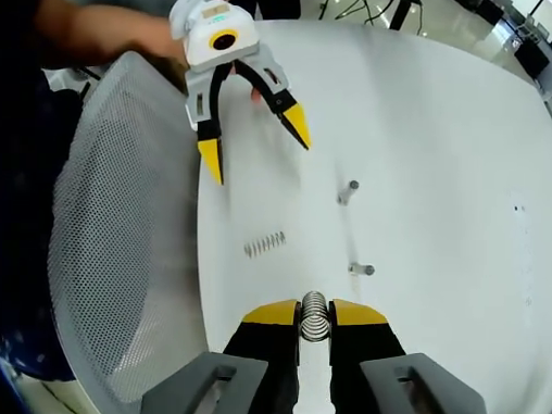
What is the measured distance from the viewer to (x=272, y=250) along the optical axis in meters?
0.280

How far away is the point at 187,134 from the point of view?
329 millimetres

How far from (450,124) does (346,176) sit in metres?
0.258

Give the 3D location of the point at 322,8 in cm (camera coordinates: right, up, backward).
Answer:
(34.7, 182.4, -149.6)

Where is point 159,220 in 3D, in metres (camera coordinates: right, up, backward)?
(-0.158, -0.018, -0.283)

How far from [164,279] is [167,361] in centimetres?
10.8

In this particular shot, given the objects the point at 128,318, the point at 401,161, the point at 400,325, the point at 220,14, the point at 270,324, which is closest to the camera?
the point at 270,324

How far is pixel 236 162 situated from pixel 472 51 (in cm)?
286.1

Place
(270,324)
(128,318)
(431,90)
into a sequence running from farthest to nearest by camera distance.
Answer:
(431,90)
(128,318)
(270,324)

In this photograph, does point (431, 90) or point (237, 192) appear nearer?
point (237, 192)

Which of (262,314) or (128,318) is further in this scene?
(128,318)

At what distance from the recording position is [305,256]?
0.907ft

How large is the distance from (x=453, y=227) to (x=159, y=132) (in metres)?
0.452

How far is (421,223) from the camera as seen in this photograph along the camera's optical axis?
279mm

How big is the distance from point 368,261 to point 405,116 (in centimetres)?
25.3

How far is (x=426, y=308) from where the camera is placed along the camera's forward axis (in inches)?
9.76

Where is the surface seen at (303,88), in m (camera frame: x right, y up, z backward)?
(0.041, 0.196, -0.344)

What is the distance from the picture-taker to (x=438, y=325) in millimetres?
239

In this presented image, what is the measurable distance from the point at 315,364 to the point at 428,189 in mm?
297

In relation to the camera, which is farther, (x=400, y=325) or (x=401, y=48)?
(x=401, y=48)

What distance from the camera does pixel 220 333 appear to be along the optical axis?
0.839 feet

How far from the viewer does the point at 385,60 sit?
366 millimetres

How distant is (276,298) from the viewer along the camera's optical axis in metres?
0.265
